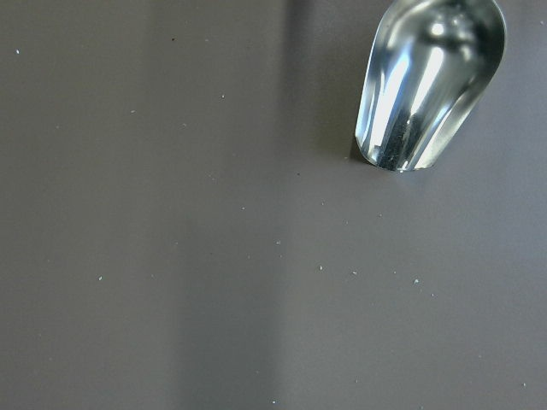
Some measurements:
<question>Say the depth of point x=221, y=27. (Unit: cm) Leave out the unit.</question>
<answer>35.5</answer>
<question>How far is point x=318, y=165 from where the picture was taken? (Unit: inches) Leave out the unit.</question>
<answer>13.6</answer>
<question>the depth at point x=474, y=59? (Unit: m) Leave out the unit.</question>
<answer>0.312</answer>
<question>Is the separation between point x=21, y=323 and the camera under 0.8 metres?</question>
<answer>Yes</answer>
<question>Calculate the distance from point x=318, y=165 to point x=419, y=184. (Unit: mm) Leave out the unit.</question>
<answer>87</answer>
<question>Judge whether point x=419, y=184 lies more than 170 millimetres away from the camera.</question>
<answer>Yes</answer>
